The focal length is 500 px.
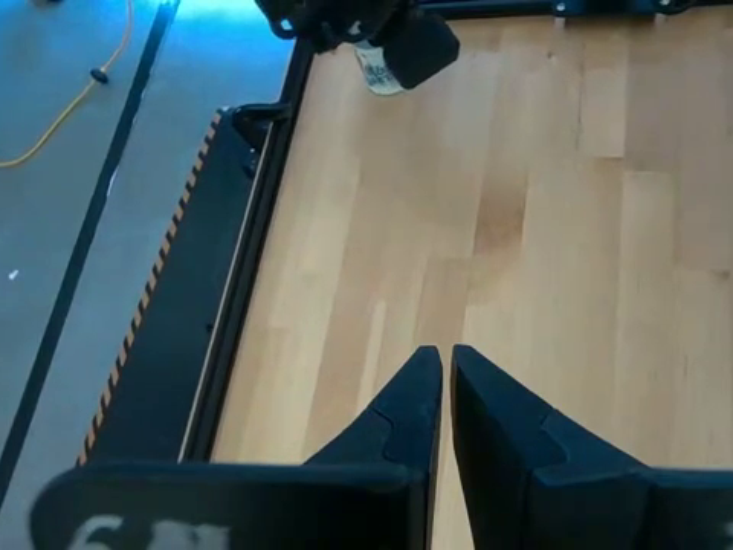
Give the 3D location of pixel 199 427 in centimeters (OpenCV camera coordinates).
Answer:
(-17.4, 15.8, 52.2)

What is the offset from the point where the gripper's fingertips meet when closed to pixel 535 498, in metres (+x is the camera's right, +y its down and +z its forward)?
(0.003, 0.006, -0.053)

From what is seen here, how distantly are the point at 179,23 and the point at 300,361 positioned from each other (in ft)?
6.87

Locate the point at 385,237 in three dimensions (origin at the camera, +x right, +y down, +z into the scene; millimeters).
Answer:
(22, -41, 543)

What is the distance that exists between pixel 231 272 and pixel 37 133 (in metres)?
2.07

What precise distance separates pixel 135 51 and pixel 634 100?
2201 mm

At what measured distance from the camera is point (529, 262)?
487mm

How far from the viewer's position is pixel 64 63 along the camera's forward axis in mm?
2243

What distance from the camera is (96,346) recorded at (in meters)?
1.68

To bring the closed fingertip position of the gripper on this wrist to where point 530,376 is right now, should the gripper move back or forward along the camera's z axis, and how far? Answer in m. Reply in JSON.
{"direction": "forward", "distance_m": 0.342}

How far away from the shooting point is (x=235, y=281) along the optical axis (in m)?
0.56

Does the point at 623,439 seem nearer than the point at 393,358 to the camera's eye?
Yes

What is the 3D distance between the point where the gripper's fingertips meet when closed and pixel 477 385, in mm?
26

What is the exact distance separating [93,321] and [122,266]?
0.679 feet

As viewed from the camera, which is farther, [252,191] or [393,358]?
[252,191]

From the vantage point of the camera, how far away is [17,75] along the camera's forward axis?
2.31 m

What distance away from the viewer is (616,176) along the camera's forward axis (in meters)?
0.49

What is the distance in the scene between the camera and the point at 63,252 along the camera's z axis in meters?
1.86

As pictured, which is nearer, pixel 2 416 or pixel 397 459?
pixel 397 459

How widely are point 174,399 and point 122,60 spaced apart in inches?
59.30

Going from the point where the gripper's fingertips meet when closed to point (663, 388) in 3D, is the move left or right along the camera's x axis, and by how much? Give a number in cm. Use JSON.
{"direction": "right", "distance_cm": 24.3}

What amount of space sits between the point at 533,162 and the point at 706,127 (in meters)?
0.17

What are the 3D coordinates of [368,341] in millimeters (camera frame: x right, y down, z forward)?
(3, 69, 510)

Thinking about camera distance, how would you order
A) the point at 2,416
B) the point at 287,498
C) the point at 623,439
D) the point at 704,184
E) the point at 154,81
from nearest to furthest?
the point at 287,498 < the point at 623,439 < the point at 704,184 < the point at 2,416 < the point at 154,81

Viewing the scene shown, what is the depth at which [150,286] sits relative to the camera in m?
1.66

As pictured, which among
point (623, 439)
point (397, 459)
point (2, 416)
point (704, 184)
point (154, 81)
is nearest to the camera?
point (397, 459)

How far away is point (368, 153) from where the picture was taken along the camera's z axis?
58.7 cm
